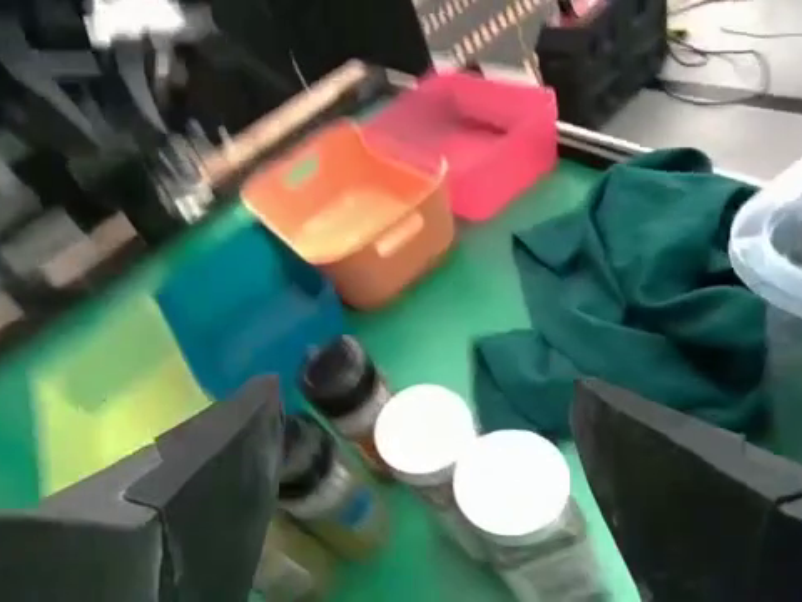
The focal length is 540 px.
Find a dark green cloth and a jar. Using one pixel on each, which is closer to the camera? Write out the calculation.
Dark green cloth: pixel (645, 311), depth ≈ 31.1 cm
Jar: pixel (518, 509), depth ≈ 20.8 cm
Compare the depths: 20.8 < 31.1
Closer: jar
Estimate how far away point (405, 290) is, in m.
0.487
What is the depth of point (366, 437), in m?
0.314
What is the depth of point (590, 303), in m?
0.345
